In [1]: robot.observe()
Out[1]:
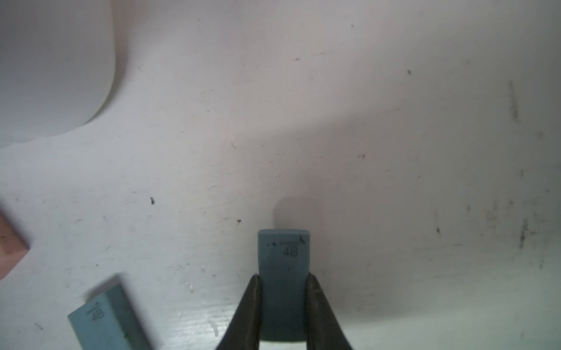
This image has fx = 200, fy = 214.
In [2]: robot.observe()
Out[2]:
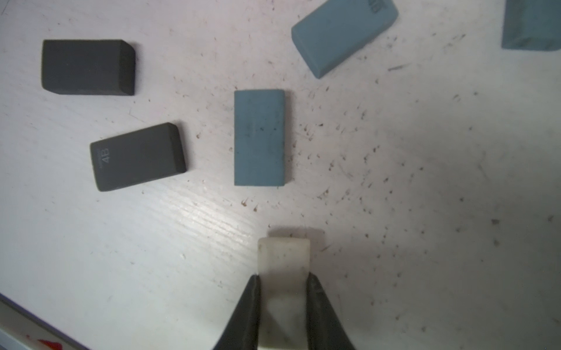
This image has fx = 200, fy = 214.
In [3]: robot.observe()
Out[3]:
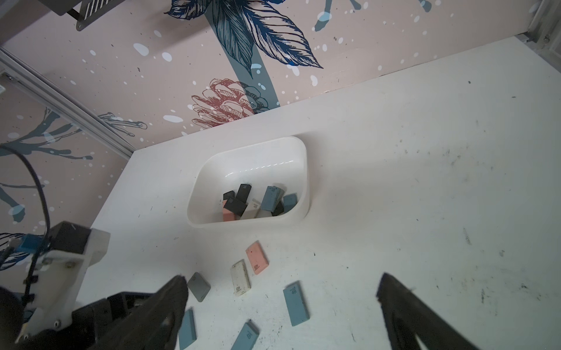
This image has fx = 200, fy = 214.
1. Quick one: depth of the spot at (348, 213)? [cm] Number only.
33.3
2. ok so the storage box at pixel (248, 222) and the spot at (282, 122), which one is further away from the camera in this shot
spot at (282, 122)
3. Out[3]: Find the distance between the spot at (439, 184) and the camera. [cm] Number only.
30.6
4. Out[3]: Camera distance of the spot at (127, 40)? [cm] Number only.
49.5
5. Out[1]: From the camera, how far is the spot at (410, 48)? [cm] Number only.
10.9
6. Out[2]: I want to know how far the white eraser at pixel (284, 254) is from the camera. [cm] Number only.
9.3
